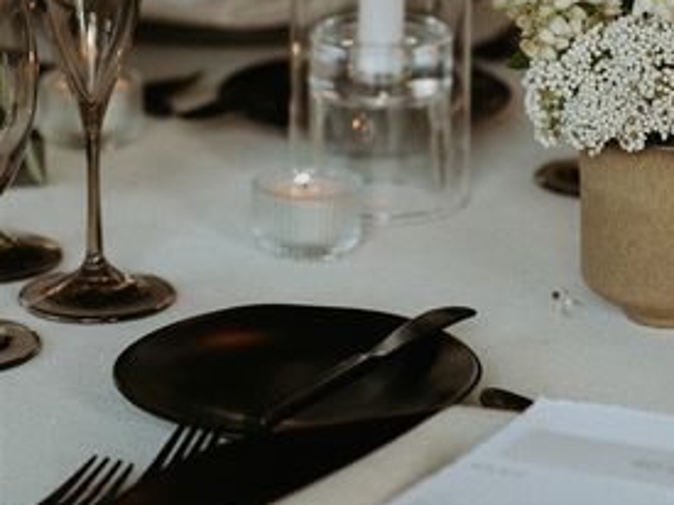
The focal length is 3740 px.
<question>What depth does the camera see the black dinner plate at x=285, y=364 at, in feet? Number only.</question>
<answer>5.0</answer>
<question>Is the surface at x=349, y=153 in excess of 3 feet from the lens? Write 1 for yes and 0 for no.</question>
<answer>1</answer>
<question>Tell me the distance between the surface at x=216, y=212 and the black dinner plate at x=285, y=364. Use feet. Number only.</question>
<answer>0.7</answer>
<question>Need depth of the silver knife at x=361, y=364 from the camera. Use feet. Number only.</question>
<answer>4.9</answer>
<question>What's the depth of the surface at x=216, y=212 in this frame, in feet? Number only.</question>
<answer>5.7</answer>
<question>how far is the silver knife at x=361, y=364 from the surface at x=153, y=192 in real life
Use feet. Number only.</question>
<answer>1.0</answer>
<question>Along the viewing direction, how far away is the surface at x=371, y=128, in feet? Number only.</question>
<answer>5.8</answer>
